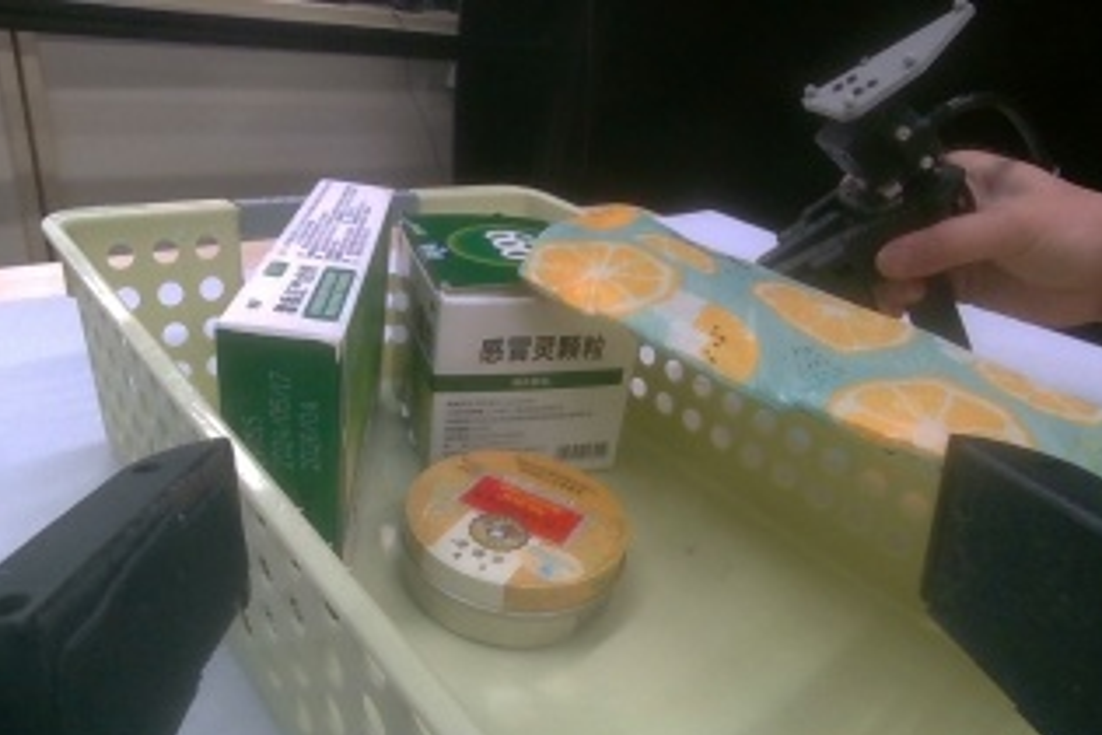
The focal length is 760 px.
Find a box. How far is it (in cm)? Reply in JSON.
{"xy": [302, 320], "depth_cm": 17.4}
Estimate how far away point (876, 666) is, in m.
0.234
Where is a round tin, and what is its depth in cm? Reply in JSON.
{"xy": [519, 526], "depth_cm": 23.1}
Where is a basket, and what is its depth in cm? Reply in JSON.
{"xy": [760, 708], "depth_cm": 21.4}
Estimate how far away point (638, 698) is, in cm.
21.1
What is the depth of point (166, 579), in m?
0.073
